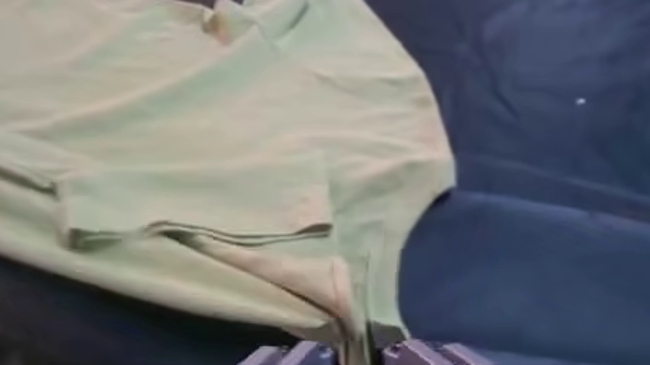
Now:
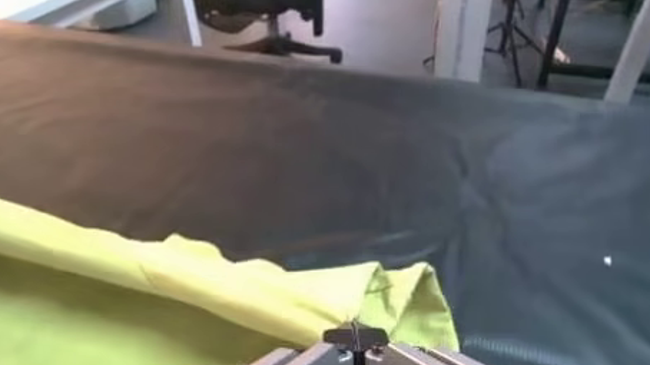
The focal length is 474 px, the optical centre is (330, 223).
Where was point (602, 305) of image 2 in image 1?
[573, 134]
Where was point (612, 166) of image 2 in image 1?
[595, 33]
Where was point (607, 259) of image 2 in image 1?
[581, 100]
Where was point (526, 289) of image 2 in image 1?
[510, 122]
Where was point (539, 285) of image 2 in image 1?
[521, 119]
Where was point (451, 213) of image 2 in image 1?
[449, 65]
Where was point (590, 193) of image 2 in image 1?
[573, 53]
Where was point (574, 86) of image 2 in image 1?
hidden
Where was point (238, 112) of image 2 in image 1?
out of view
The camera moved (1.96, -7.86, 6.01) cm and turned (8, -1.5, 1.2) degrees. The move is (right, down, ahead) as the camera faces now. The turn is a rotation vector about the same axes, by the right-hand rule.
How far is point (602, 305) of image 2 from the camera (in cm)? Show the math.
In image 1: (573, 134)
Lens distortion: small
Without the rotation = (573, 134) rotated by (-8, 1.5, -1.2) degrees = (583, 195)
Shift in y = 195 - 305 = -110 px
Pixels from centre = 195 - 223 = -28 px
Depth = (focal length × move down - pixels from centre × move ahead) / shift = (474 × (-7.86) - (-28) × 6.01) / (-110) = (-3725.64 - (-168.28)) / (-110) = -3557.36 / (-110) = 32.3 cm
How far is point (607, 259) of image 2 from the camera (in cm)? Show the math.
In image 1: (581, 100)
Lens distortion: small
Without the rotation = (581, 100) rotated by (-8, 1.5, -1.2) degrees = (588, 162)
Shift in y = 162 - 259 = -97 px
Pixels from centre = 162 - 223 = -61 px
Depth = (focal length × move down - pixels from centre × move ahead) / shift = (474 × (-7.86) - (-61) × 6.01) / (-97) = (-3725.64 - (-366.61)) / (-97) = -3359.03 / (-97) = 34.6 cm
